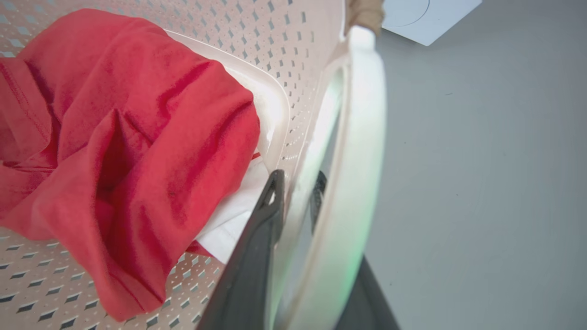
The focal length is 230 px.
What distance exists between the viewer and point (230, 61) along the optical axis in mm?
240
